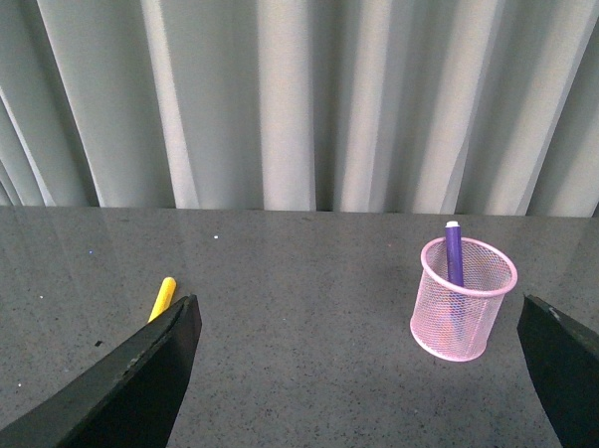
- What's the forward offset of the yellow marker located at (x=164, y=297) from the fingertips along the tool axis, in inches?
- 10.8 inches
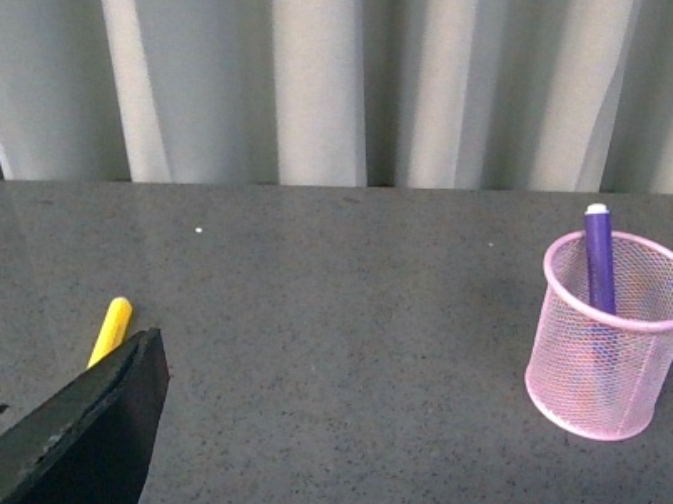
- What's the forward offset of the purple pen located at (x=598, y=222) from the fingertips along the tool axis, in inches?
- 10.5 inches
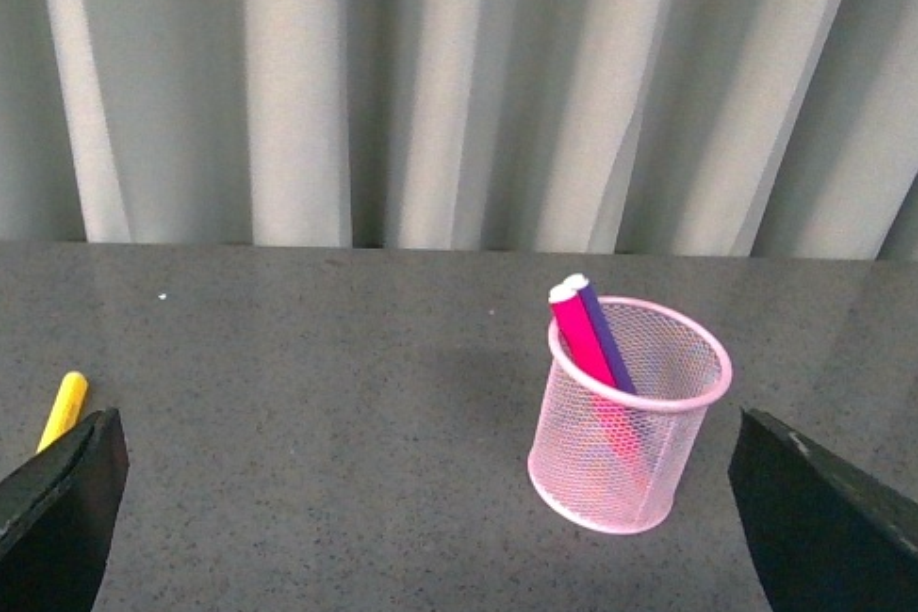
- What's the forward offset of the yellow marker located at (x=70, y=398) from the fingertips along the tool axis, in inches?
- 11.4 inches
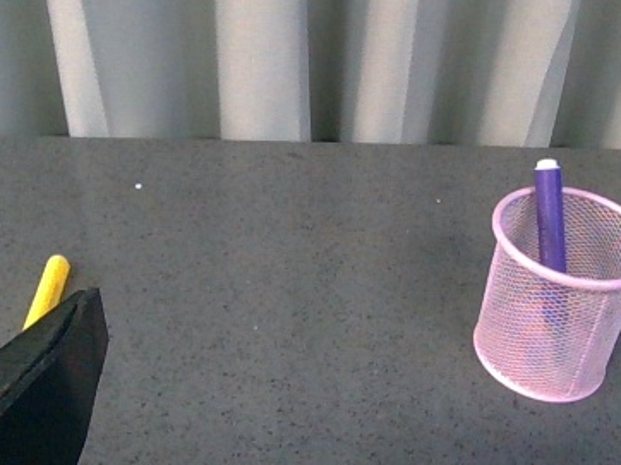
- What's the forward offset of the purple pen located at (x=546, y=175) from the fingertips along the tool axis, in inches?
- 10.6 inches
